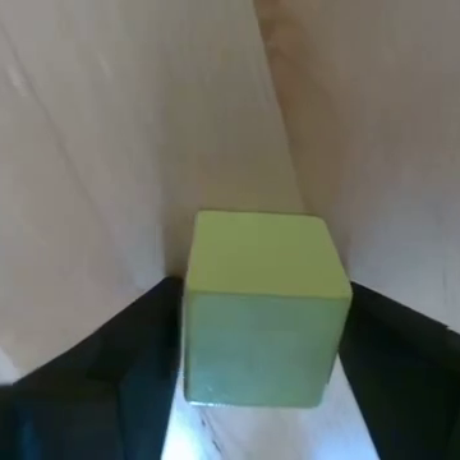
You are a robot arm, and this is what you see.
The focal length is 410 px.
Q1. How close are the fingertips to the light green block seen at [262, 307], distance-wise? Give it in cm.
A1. About 3.1 centimeters.

